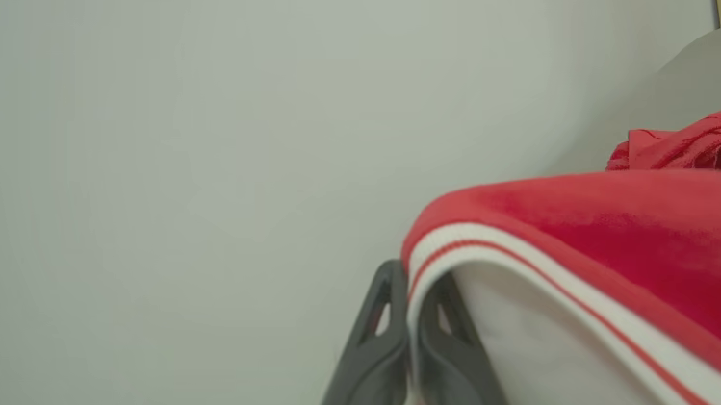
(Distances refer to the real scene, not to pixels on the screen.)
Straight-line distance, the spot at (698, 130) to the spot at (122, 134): 68.3 cm.
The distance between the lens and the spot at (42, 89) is 60.9 cm.
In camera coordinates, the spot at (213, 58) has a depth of 71.0 cm.
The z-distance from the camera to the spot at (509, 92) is 104.5 cm.
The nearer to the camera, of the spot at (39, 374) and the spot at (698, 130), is the spot at (698, 130).
